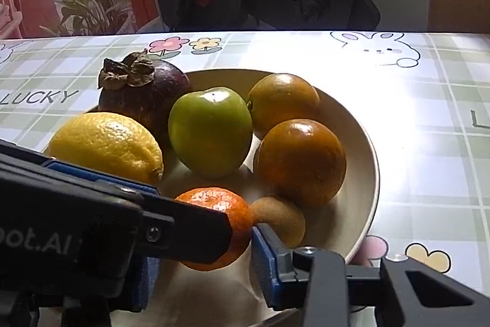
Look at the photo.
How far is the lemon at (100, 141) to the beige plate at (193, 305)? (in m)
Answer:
0.084 m
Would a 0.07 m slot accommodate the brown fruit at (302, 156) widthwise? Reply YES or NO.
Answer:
YES
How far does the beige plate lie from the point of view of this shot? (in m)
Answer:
0.161 m
